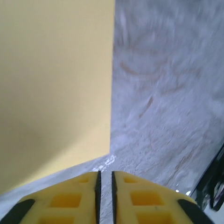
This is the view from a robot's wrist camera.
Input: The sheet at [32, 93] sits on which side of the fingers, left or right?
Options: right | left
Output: left
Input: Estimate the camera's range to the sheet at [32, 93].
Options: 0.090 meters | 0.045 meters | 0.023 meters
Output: 0.090 meters
